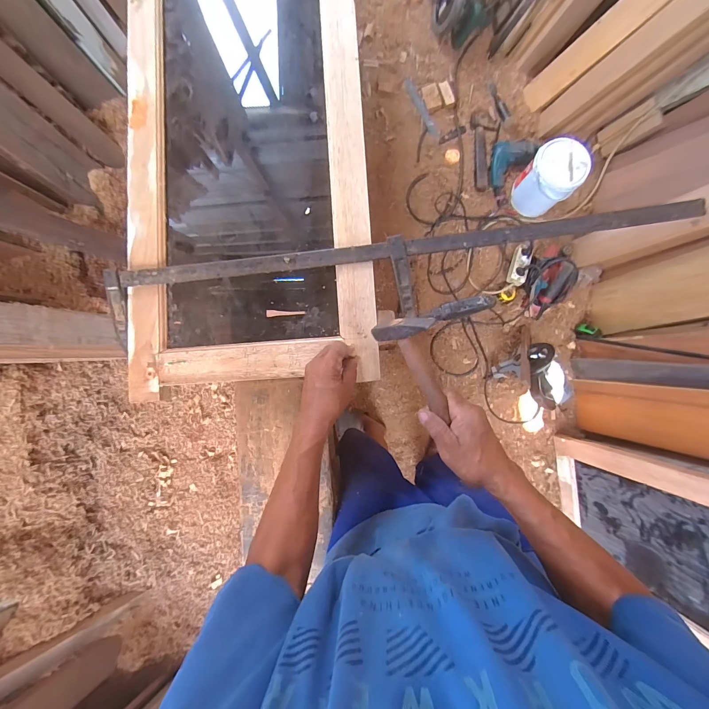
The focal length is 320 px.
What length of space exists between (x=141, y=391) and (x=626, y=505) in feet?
4.42

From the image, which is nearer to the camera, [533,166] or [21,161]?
[21,161]

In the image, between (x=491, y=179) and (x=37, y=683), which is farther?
(x=491, y=179)

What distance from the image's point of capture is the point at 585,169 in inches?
40.96

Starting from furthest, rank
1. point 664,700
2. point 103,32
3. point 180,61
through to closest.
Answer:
point 103,32 > point 180,61 > point 664,700

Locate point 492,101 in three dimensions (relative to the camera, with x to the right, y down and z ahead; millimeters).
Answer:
(534, -982, 1253)

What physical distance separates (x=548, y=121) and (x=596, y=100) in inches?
5.67

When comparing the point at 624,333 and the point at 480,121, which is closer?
the point at 624,333

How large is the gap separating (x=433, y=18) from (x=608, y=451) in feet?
5.67

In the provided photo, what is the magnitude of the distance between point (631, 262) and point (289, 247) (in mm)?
1157

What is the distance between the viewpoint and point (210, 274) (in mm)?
610

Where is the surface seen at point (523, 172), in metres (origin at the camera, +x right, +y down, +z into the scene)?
(0.607, -0.655, 1.159)

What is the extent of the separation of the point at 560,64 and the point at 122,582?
7.108 ft

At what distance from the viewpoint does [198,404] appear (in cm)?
97.0

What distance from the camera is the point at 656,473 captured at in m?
0.88

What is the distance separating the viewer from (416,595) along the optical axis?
31.5 cm

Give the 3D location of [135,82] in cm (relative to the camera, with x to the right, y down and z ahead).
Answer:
(-45.2, -56.1, 66.6)

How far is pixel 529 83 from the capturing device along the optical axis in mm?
1234

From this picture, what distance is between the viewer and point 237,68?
208.1 cm

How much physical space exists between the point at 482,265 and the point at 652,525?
0.96 m

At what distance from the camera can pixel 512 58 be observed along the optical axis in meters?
1.25

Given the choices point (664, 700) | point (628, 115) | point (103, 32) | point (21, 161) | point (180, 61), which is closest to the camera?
point (664, 700)

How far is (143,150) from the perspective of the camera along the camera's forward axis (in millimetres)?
649
